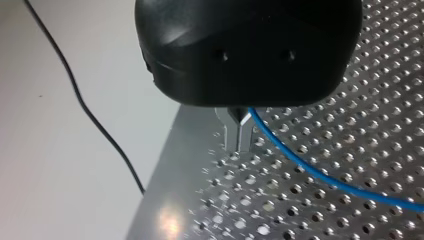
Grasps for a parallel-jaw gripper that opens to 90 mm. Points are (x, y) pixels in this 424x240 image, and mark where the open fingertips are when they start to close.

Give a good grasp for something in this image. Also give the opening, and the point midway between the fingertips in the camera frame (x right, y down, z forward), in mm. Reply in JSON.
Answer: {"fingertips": [[76, 111], [98, 96]], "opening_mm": 34, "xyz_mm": [-171, -34, 408]}

